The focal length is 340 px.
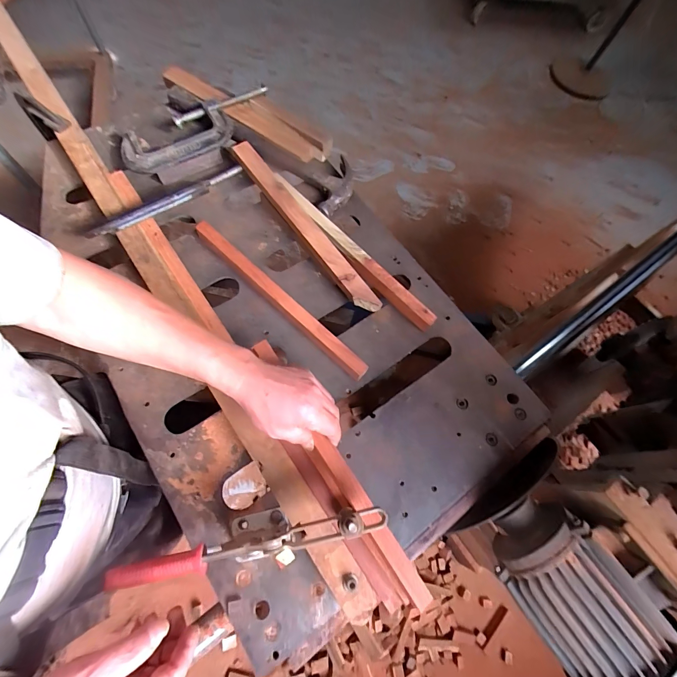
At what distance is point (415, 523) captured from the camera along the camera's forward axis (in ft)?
1.475

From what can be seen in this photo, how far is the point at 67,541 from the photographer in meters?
0.313

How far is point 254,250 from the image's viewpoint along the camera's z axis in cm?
58.0

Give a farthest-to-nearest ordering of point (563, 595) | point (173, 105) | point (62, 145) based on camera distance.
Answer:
point (173, 105)
point (62, 145)
point (563, 595)

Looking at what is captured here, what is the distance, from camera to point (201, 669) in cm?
93.3

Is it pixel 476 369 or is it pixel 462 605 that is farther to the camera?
pixel 462 605

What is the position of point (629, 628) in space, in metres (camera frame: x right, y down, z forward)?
(0.374, 0.373, 0.434)

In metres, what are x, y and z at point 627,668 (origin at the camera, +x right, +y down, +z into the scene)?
(0.363, 0.414, 0.425)

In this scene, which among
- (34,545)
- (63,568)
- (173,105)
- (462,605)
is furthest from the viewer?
(462,605)

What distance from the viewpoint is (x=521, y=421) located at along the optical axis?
512mm

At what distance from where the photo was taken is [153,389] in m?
0.475

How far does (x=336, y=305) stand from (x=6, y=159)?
935mm

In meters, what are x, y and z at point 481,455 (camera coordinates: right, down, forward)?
(0.206, 0.169, 0.489)

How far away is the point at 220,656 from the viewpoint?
0.954 meters

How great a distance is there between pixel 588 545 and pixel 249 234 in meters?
0.695

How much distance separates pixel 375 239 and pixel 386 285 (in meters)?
0.128

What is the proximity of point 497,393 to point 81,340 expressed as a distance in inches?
21.41

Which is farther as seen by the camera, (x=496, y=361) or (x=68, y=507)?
(x=496, y=361)

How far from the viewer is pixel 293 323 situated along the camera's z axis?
0.510m

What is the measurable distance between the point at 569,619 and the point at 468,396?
1.030 feet

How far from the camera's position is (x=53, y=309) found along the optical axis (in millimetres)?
318

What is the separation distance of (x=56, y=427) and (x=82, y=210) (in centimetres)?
43.1

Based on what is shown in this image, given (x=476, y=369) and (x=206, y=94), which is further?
(x=206, y=94)
